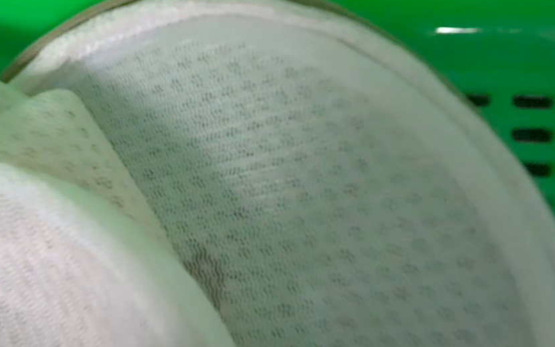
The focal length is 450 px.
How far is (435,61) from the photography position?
0.108m

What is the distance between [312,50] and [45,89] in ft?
0.196

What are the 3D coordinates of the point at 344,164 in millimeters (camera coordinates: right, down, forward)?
(13, -2, 95)

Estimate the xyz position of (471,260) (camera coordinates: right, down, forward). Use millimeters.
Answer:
(36, 16, 91)

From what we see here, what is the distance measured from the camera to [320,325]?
9.4cm

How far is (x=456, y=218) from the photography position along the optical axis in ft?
0.301

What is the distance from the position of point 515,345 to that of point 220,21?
84 millimetres

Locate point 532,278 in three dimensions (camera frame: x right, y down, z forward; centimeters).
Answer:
(4.7, 1.9, 9.2)

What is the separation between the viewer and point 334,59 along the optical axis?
9.4 centimetres

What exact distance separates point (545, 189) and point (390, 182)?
3.4 cm

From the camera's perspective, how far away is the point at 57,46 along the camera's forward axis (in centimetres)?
9.7

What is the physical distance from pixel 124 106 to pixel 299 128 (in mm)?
40

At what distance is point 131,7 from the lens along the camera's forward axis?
0.099 metres

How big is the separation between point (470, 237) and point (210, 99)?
5.8 cm

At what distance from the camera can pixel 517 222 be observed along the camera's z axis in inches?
3.57

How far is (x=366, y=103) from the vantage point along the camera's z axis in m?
0.094

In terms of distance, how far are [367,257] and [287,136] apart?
0.093 ft

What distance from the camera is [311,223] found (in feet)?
0.315
